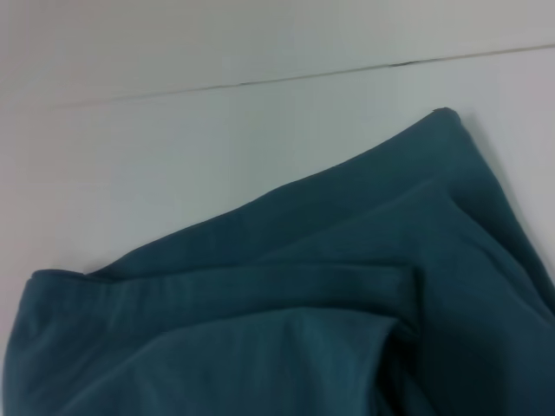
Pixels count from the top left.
How far is the shirt near 303,303 from me, looking through this camera? I need it in m. Looks like 0.27 metres.
What is the depth value of the surface at 432,396? I need it in m. About 0.23 metres from the camera.
Check which of the surface at 299,16 and the surface at 185,400 is farther from the camera. The more distant is the surface at 299,16.
Depth reading at the surface at 274,292? I need it in m. Depth: 0.28 metres.
Tell me the distance between the surface at 215,364 and the shirt near 303,303. I need it in m. Close to 0.06 metres.
Tell me which of the surface at 215,364 and the surface at 482,314 is more distant from the lens. Probably the surface at 215,364.
Let me know the depth of the surface at 303,328. I need it in m. 0.26 metres.
